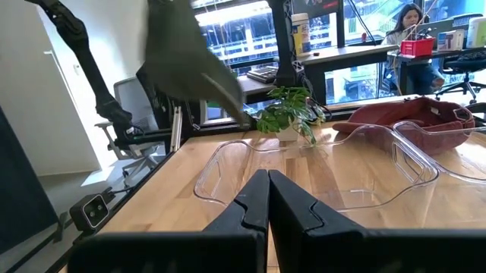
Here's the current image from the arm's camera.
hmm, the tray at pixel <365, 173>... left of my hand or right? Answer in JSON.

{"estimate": "right"}

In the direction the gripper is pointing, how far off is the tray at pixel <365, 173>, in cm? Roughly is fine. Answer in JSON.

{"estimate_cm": 30}

